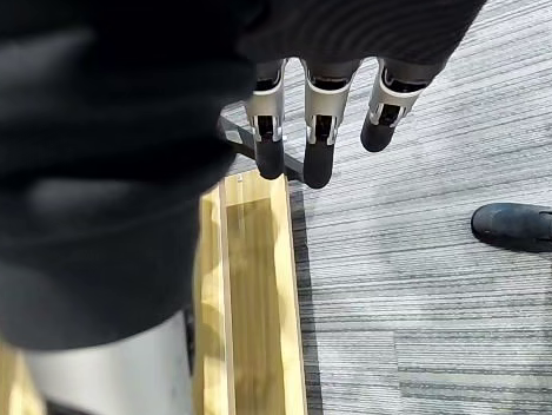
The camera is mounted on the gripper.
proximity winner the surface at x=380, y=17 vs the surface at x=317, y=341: surface at x=380, y=17
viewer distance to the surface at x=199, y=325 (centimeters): 41.1
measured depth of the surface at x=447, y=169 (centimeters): 54.8
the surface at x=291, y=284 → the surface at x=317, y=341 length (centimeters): 14.0
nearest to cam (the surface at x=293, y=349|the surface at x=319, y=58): surface at x=319, y=58
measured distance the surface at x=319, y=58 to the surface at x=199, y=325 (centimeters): 38.5
